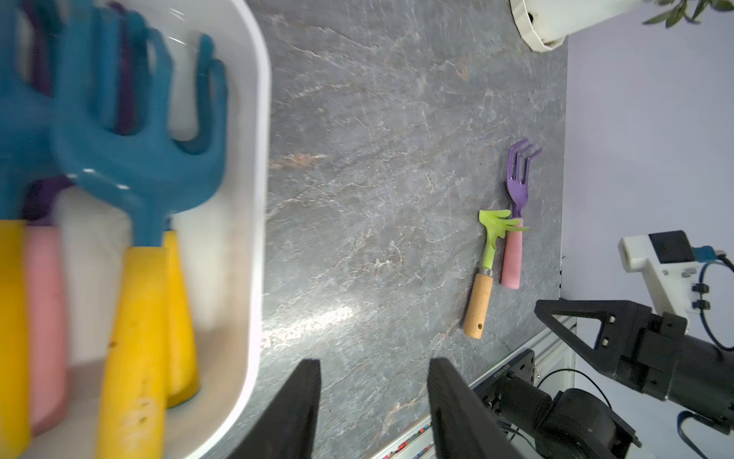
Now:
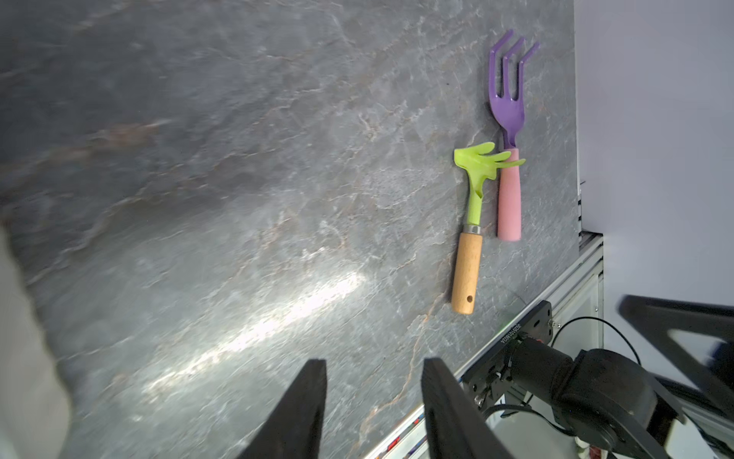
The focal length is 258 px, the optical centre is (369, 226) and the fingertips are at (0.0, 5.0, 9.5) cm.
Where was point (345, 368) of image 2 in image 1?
[384, 362]
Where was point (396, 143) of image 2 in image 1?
[444, 197]
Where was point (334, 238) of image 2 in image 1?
[396, 256]
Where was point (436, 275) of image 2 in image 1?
[455, 303]
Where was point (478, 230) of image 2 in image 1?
[490, 273]
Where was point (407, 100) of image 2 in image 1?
[455, 170]
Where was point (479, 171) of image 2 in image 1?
[494, 230]
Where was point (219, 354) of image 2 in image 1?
[312, 322]
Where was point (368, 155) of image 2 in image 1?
[427, 201]
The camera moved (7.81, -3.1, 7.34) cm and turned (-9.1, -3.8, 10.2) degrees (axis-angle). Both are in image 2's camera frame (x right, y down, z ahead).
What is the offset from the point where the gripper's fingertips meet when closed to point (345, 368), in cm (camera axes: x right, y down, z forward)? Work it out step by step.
Same point in image 1: (384, 362)
Lens distortion: small
With the camera's turn undone = (384, 362) rotated by (9.1, 3.8, -10.2) degrees = (419, 309)
Shift in x = 419 − 345 = 74 px
Pixels from centre = 419 − 369 = 50 px
Depth = (focal length × move right − pixels from centre × move ahead) ÷ shift = (258 × 7.81 − 50 × 7.34) ÷ 74 = (2014.98 − 367) ÷ 74 = 1647.98 ÷ 74 = 22.3 cm
Right of the camera ≈ -2.1 cm
Down from the camera ≈ 11.6 cm
Offset = (right, down, depth) − fingertips = (-2.1, 11.6, 22.3) − (0.0, 5.0, 9.5) = (-2.1, 6.6, 12.8) cm
Between the fingers? no
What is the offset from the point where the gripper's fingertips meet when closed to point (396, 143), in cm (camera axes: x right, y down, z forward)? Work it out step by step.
Same point in image 1: (444, 197)
Lens distortion: small
With the camera's turn undone = (444, 197) rotated by (9.1, 3.8, -10.2) degrees = (455, 138)
Shift in x = 455 − 396 = 59 px
Pixels from centre = 455 − 369 = 86 px
Depth = (focal length × move right − pixels from centre × move ahead) ÷ shift = (258 × 7.81 − 86 × 7.34) ÷ 59 = (2014.98 − 631.24) ÷ 59 = 1383.74 ÷ 59 = 23.5 cm
Right of the camera ≈ 2.4 cm
Down from the camera ≈ -7.1 cm
Offset = (right, down, depth) − fingertips = (2.4, -7.1, 23.5) − (0.0, 5.0, 9.5) = (2.4, -12.1, 14.0) cm
Between the fingers? no
